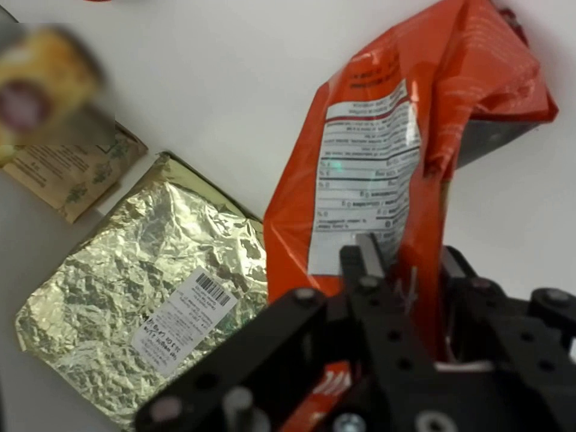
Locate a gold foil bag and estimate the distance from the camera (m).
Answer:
(139, 287), 0.500 m

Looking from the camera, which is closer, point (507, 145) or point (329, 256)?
point (329, 256)

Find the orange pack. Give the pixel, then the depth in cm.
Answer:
[366, 150], 17.0 cm

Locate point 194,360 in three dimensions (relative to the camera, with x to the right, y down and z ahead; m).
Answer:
(-0.100, 0.157, 0.482)

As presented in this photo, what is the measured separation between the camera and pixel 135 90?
0.470 metres

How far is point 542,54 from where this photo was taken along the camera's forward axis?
17.8cm

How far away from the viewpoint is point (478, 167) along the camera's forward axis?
0.814ft

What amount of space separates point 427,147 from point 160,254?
1.359 feet

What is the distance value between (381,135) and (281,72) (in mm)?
149

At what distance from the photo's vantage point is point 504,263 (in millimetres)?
299

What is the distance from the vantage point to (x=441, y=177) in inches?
5.51

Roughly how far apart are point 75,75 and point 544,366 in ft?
1.610

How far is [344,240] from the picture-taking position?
0.555 ft

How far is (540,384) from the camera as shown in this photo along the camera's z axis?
0.079 meters

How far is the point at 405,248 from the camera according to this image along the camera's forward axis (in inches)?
5.78

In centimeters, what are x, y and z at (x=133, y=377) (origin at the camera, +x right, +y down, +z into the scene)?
(-16.3, 17.1, 47.7)

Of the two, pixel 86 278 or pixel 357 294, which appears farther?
pixel 86 278

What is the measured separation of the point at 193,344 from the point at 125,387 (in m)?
0.080

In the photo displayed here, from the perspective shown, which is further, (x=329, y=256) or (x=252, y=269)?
(x=252, y=269)
